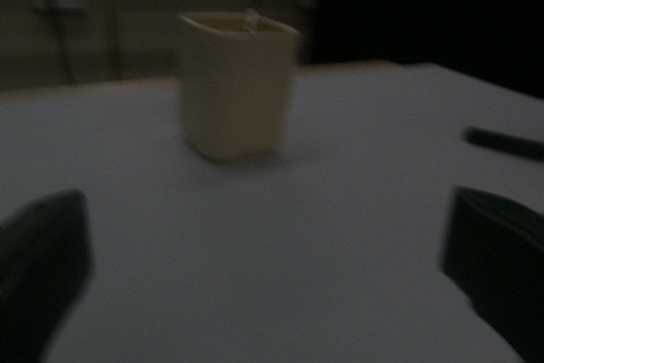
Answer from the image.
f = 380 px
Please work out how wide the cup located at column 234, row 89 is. approximately 3.8 in
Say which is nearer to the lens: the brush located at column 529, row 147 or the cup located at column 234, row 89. the cup
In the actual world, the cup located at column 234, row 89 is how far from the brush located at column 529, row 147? approximately 12.6 in
